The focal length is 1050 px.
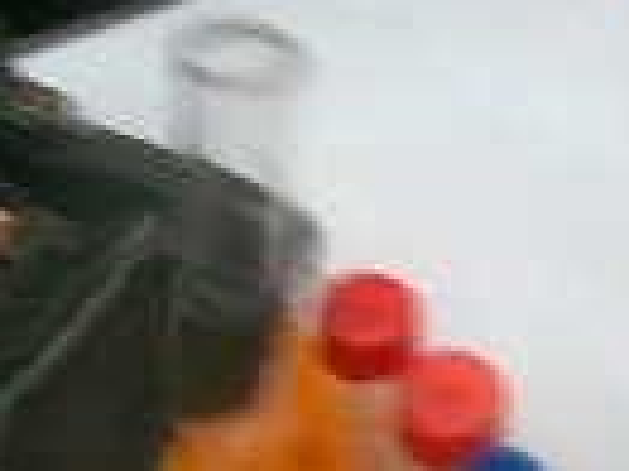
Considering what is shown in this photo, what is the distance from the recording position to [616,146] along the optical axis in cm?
41.3

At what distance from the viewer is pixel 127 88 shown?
0.47 metres

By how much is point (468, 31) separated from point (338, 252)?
15.1 cm

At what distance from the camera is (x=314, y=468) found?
0.868ft

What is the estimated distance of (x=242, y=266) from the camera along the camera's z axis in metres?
0.15

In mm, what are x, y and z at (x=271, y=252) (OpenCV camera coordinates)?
(-6, 2, 154)

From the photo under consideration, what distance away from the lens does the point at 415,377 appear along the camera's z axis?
0.19 metres

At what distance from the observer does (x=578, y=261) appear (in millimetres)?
371

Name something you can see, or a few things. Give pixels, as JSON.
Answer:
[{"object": "tube", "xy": [242, 127]}]

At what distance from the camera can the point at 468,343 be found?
350 mm

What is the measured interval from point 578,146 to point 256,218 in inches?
11.39

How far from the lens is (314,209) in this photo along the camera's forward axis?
1.324ft

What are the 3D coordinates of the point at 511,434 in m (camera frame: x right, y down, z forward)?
(0.062, 0.063, 0.323)

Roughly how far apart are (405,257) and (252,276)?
23.2 centimetres
